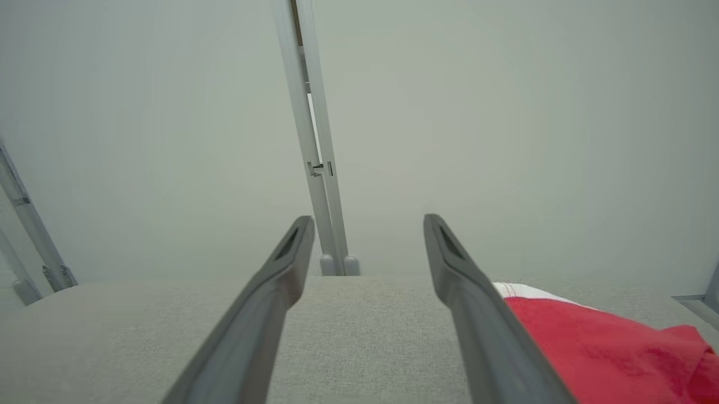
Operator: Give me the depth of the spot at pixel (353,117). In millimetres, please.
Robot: 631 millimetres
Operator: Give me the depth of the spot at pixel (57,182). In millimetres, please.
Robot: 832 millimetres
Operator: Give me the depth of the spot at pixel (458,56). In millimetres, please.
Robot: 558 millimetres
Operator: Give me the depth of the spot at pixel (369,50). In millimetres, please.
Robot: 580 millimetres
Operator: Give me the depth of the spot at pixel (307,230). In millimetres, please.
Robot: 103 millimetres
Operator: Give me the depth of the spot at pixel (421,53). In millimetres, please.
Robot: 566 millimetres
